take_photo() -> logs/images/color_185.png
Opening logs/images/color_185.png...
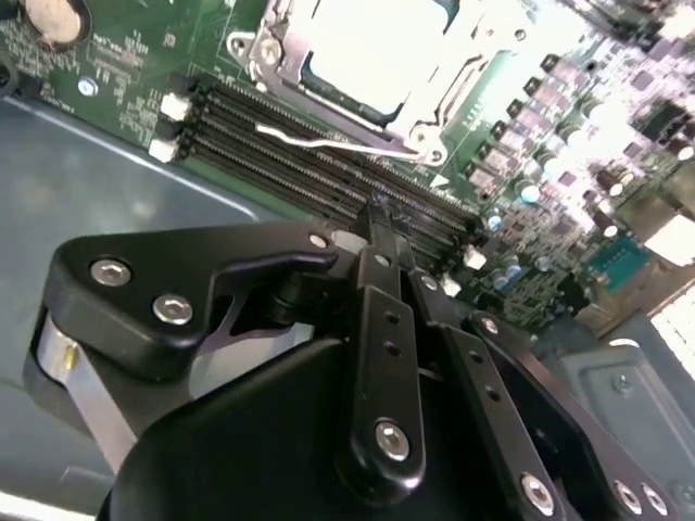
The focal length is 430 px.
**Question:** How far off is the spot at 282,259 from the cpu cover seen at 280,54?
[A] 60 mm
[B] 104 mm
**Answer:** B

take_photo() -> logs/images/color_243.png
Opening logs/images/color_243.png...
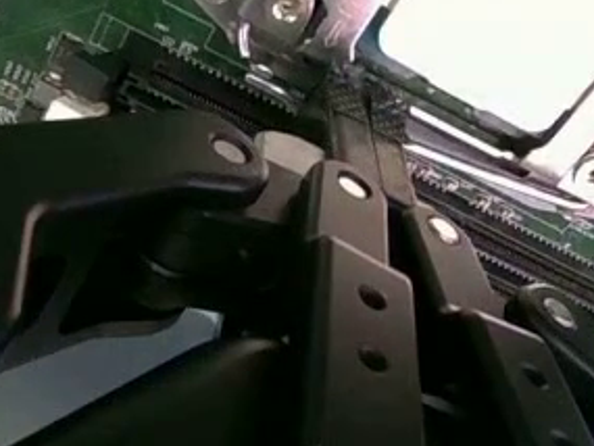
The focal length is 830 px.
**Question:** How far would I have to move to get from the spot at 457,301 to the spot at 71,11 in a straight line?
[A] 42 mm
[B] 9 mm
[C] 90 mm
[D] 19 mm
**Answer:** C

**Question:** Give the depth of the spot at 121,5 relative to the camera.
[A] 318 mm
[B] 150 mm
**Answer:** B

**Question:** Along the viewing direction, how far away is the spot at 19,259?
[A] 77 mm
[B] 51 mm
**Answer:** A

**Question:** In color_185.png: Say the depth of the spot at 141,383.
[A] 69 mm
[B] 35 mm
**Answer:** A

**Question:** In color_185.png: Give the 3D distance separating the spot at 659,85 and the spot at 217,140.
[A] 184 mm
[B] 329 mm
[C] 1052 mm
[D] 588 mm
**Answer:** A

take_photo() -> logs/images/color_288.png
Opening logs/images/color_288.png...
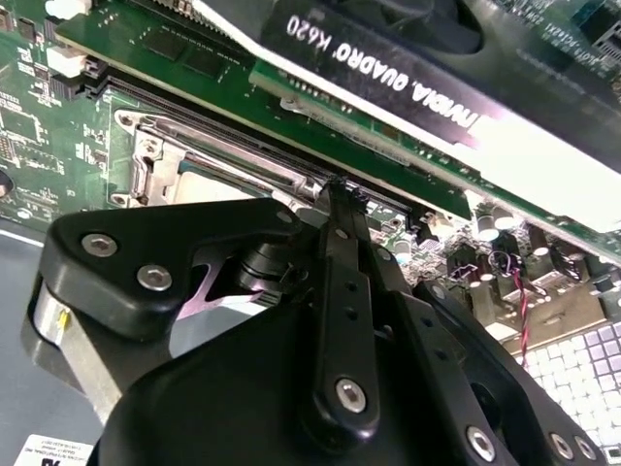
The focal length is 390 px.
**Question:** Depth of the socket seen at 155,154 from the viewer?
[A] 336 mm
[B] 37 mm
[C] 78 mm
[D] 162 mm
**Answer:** D

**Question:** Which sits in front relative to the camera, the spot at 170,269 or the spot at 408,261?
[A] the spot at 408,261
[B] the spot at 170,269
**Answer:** B

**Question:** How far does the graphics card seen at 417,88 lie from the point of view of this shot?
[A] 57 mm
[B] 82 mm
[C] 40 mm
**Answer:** A

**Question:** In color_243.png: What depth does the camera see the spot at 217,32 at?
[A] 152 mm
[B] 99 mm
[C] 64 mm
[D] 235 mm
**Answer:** A

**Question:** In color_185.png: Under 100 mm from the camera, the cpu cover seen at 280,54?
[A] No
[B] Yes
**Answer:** A

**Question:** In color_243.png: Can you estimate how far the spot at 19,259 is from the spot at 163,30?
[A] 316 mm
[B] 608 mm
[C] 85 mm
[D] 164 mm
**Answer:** C

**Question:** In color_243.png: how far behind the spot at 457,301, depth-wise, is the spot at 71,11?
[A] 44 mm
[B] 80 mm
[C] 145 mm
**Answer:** A

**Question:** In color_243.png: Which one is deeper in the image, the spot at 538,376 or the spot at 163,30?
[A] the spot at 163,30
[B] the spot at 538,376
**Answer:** A

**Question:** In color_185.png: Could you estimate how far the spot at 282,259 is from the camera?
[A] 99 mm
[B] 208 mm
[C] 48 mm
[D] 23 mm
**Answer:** A

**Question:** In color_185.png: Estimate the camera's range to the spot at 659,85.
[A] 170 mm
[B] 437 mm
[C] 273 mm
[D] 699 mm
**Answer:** A

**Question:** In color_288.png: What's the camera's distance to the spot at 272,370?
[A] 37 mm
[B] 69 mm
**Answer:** B

